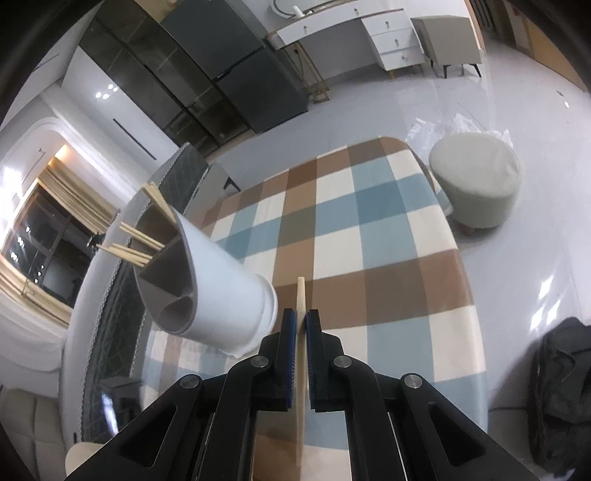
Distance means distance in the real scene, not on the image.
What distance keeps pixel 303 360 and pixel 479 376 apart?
0.520ft

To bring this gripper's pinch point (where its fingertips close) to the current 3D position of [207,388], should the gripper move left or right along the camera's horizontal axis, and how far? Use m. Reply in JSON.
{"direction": "left", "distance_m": 0.035}

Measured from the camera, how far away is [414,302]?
0.654 ft

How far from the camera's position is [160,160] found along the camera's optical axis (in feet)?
6.738

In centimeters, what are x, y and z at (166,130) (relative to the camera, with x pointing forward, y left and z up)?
(172.3, 133.5, 126.2)

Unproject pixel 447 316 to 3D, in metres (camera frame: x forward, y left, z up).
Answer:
(0.175, -0.136, -0.055)

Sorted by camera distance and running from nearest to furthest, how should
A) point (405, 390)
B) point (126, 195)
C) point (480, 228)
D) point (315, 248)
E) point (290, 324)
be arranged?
point (405, 390)
point (290, 324)
point (315, 248)
point (480, 228)
point (126, 195)

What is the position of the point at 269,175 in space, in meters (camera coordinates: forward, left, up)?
(1.239, 0.177, 0.465)

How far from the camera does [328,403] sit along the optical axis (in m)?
0.066

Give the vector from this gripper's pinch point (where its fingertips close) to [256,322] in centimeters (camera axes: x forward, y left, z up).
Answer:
(11.3, 5.0, -3.6)

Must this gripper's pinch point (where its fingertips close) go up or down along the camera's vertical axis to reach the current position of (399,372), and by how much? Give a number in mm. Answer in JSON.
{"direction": "down", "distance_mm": 67}

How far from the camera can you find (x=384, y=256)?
0.793 feet

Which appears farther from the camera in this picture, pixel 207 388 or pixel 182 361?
pixel 182 361

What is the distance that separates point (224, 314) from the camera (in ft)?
0.678

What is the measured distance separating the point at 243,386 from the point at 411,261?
0.692 ft

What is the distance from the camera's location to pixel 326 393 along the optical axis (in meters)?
0.068

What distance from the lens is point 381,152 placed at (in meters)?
0.331

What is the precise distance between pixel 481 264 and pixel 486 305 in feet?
0.365

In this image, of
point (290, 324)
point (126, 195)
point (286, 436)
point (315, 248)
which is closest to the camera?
point (290, 324)

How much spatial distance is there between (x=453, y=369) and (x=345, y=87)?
6.640 ft

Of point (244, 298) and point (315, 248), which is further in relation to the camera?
point (315, 248)

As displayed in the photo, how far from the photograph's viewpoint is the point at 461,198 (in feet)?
1.379

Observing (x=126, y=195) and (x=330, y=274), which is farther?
(x=126, y=195)

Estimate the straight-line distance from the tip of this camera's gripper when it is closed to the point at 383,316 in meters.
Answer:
0.116

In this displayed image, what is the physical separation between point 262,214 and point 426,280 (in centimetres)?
29.8

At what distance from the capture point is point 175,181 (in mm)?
902

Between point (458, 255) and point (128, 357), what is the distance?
92.5 centimetres
